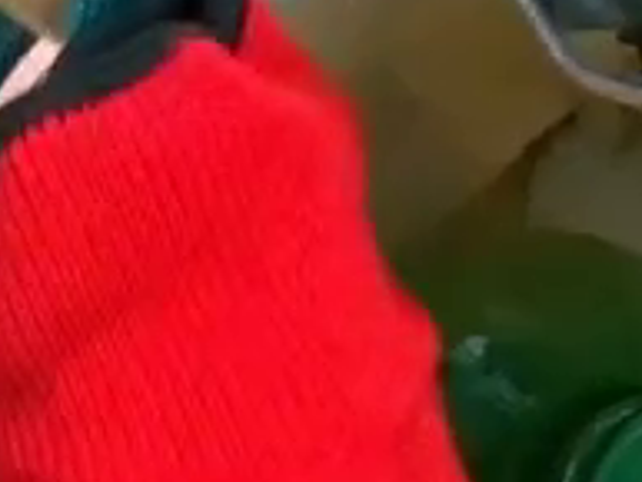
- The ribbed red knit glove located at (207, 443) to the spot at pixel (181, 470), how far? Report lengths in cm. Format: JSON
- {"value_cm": 0.4}
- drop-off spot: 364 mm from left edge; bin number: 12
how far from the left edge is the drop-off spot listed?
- the drop-off spot is listed as 364 mm from the left edge.
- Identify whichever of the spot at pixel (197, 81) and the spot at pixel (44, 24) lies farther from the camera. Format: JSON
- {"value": "spot at pixel (44, 24)"}
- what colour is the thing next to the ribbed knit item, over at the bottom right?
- a green one
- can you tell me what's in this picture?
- a blurry close-up of a bright red ribbed knit item with a dark edge, with brownish surfaces and something shiny and green off to the right.
